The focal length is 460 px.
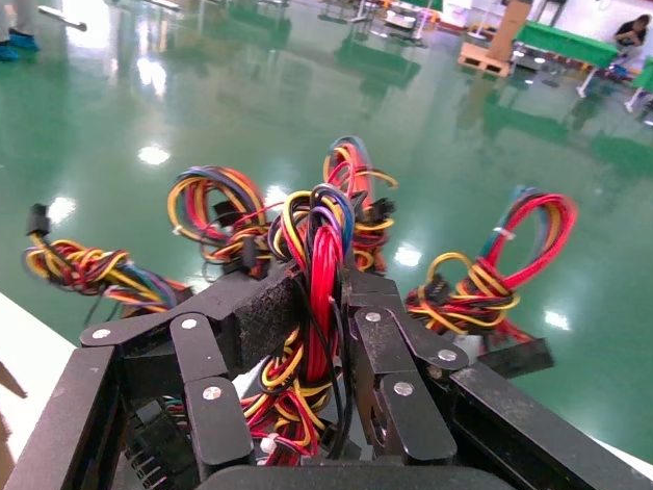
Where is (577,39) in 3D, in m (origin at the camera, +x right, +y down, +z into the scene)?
(2.338, -1.926, 4.408)

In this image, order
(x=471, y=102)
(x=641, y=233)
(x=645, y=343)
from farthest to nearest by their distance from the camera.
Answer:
(x=471, y=102), (x=641, y=233), (x=645, y=343)

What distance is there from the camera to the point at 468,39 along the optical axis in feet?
17.05

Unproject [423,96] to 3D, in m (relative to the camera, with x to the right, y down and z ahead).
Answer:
(0.738, -1.142, 3.555)

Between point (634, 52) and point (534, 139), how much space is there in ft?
8.35

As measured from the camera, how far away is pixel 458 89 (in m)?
3.84

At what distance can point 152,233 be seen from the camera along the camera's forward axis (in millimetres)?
1729

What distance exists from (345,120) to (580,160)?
1.71 meters

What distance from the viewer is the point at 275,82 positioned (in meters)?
3.11

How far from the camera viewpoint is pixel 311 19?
454.7cm

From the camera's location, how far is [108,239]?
165.0 centimetres

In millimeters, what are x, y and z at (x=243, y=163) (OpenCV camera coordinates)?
(-416, -404, 2245)

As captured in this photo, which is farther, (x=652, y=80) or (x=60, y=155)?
(x=652, y=80)

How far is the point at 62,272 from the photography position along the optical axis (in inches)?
10.84

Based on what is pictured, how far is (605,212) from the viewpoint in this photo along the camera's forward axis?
2776 millimetres

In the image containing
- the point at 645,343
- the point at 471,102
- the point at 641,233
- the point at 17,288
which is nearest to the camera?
the point at 17,288

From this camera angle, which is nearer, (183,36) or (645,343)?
(645,343)

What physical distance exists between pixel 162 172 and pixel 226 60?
1.54m

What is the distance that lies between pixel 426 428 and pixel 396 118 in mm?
3195

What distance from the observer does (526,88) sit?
4.27 meters

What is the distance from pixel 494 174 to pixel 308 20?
2719 mm

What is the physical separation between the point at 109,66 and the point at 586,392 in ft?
9.93

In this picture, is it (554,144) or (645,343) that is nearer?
(645,343)
